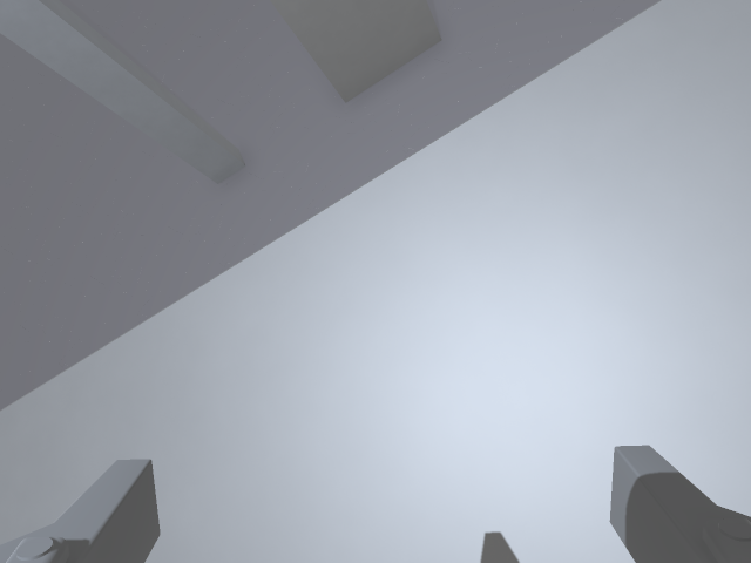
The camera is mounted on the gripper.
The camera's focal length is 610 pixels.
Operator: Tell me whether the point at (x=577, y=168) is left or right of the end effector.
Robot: Right.
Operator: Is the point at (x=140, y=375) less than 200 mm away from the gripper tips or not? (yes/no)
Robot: No.
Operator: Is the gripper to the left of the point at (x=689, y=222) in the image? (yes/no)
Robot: Yes.
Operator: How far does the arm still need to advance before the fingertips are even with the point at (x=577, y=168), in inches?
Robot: Around 10.5 in.
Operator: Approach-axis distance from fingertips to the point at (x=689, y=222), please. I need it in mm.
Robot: Around 231 mm.
